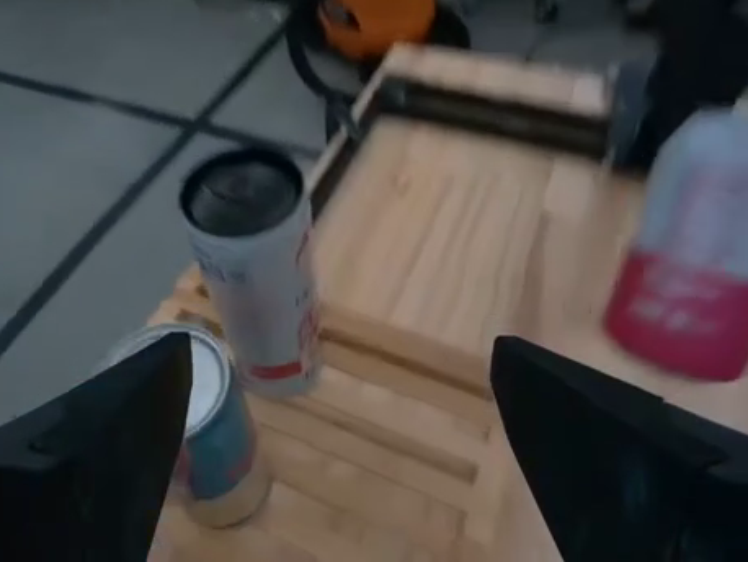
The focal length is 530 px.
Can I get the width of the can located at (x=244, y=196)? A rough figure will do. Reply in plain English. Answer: Width-wise, the can located at (x=244, y=196) comes in at 0.05 metres.
